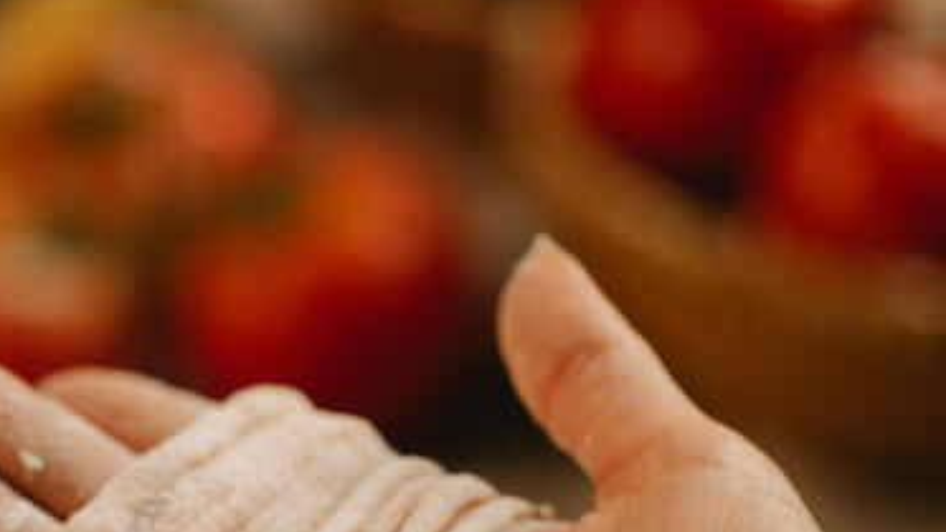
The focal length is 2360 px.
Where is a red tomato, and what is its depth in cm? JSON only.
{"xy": [330, 282], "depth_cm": 50.9}
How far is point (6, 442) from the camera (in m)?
0.307
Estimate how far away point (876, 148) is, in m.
0.447
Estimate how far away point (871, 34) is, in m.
0.489
